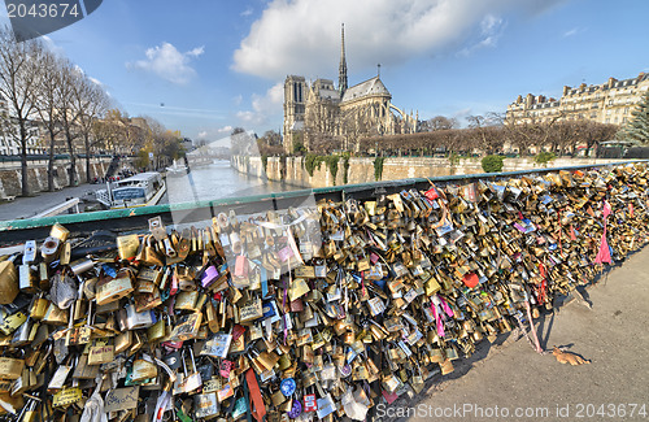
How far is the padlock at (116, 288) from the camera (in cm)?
152.3
